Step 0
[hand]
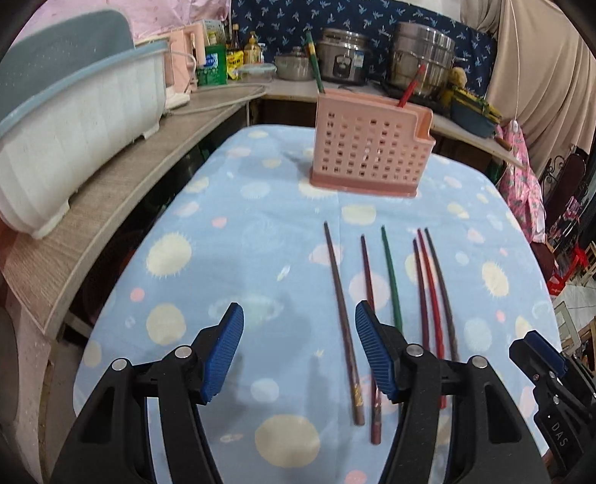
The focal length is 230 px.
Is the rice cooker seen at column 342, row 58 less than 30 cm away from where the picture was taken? No.
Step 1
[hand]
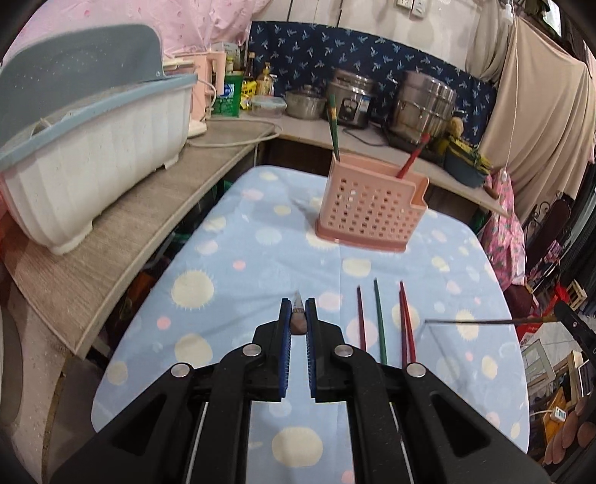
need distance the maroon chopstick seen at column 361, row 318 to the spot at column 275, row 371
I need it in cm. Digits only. 26.8
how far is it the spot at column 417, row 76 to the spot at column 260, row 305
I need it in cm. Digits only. 101.3
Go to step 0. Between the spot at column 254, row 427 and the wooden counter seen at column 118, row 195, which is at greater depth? wooden counter seen at column 118, row 195
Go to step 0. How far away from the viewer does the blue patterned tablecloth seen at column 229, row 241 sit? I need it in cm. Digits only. 27.8
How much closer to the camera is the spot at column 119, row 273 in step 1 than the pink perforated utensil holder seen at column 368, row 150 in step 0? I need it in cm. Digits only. 8.7
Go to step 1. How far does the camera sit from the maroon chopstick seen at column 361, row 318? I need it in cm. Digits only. 31.0
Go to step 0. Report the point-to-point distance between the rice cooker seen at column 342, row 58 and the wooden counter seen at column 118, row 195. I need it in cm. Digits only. 94.2
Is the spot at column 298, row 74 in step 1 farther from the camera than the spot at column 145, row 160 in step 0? Yes.
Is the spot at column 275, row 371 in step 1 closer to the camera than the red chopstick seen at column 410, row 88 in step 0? Yes.
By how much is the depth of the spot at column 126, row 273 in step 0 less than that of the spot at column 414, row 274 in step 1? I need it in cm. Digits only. 15.5
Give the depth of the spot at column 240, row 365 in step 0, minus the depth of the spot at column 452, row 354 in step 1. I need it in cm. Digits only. -9.0
